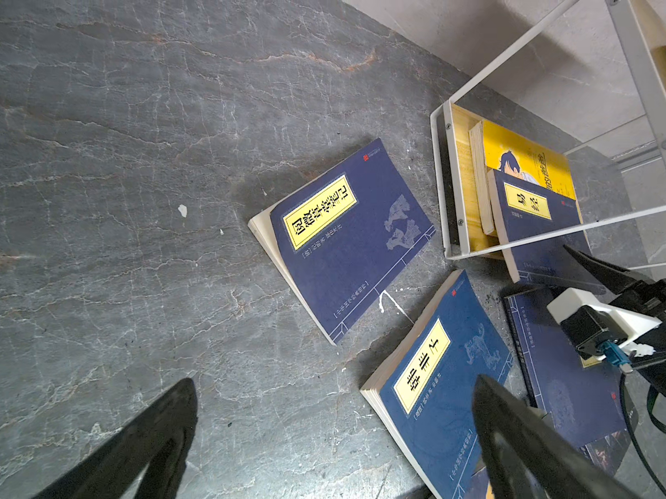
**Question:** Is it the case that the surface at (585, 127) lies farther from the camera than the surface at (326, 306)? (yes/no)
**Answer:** yes

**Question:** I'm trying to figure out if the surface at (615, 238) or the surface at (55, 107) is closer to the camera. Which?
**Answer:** The surface at (55, 107) is nearer.

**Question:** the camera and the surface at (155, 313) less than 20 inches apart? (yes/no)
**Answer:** yes

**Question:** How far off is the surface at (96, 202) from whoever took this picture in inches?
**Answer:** 8.2 inches.

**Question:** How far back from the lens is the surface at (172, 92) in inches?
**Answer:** Its depth is about 9.8 inches.

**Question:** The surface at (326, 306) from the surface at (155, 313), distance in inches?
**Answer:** The distance is about 5.3 inches.

